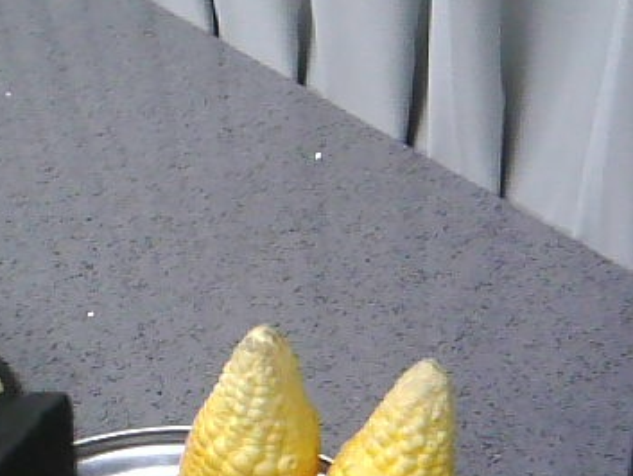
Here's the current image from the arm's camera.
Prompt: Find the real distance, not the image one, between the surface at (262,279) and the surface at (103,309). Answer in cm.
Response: 10.2 centimeters.

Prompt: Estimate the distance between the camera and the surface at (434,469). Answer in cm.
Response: 23.4 centimeters.

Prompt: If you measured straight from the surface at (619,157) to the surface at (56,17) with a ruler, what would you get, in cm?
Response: 58.4 centimeters.

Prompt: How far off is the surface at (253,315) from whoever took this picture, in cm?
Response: 55.5 centimeters.

